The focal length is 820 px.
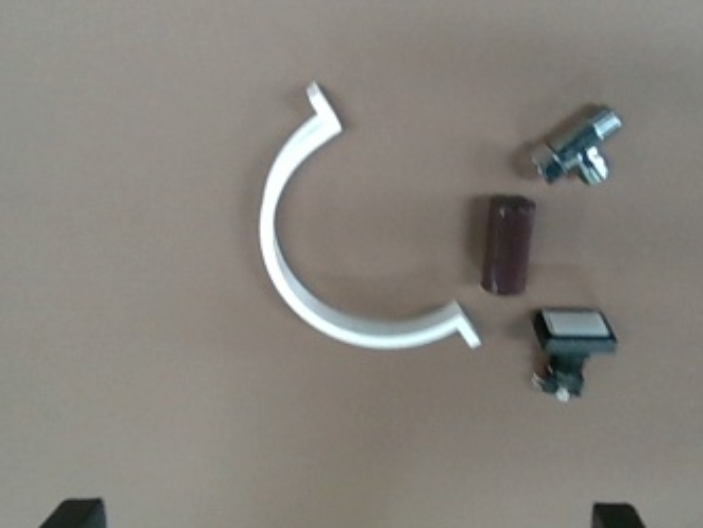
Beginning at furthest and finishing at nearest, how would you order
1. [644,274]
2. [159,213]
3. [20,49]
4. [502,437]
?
[502,437] > [644,274] > [159,213] > [20,49]

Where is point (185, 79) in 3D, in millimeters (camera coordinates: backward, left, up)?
(-494, 99, 110)

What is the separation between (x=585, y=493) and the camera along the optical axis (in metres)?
0.63

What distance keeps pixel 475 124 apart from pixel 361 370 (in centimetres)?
18.8

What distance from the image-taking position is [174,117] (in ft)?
1.65

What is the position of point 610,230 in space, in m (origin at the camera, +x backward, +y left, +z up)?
(-0.544, -0.175, 0.023)

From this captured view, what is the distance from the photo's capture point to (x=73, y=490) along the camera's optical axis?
602mm

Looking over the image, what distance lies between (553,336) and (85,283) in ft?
1.01

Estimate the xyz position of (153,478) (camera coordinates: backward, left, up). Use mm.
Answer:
(-601, 141, -153)

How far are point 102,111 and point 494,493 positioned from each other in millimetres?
390

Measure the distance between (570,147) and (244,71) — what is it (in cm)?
20.5

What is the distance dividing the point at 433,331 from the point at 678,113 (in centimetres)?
21.4

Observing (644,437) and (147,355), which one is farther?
(644,437)

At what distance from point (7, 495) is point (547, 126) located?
45.4cm

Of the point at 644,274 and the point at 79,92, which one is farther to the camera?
the point at 644,274

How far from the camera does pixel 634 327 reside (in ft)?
1.89

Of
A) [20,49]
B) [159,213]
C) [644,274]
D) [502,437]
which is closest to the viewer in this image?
[20,49]

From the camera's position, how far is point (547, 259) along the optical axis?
0.55 metres

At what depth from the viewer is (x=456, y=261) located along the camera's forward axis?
1.797 feet

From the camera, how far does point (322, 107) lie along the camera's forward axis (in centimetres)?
48.7

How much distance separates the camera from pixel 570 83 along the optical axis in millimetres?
505

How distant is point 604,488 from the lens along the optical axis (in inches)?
24.73

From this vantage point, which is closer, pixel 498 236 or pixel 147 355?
pixel 498 236
